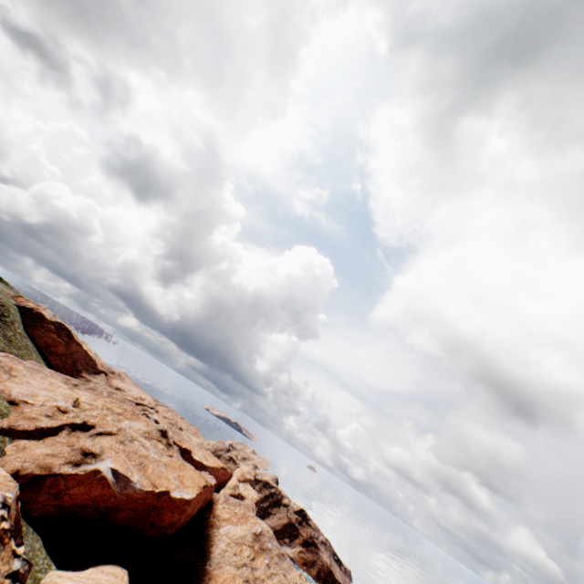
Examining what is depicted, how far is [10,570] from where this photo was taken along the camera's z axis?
16703 millimetres

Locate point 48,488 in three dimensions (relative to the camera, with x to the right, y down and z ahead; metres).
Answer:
(-24.62, 19.91, 29.56)

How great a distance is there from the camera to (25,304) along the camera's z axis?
63.9 metres

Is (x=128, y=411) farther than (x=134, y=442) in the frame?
Yes

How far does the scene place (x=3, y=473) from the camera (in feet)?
68.5

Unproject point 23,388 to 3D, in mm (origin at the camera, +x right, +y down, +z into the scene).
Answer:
(-37733, 13517, 41000)

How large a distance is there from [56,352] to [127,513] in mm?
45799

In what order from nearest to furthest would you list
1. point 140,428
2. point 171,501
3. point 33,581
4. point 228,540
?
point 33,581, point 171,501, point 228,540, point 140,428

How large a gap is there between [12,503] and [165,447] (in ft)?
139

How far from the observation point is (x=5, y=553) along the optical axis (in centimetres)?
1689

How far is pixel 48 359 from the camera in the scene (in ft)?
210

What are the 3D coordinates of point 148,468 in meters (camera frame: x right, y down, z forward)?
(-21.15, 25.98, 42.97)

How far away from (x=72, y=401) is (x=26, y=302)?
111 ft

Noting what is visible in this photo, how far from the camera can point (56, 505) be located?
29.5m

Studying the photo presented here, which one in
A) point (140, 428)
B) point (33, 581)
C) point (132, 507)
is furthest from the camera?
point (140, 428)

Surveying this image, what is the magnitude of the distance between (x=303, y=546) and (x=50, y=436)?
227ft

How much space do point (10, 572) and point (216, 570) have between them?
3596 centimetres

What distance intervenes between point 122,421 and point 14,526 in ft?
133

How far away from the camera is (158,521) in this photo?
39.8 meters

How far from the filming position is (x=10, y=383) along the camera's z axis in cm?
4012

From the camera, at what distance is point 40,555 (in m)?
25.5

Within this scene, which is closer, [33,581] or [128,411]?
[33,581]
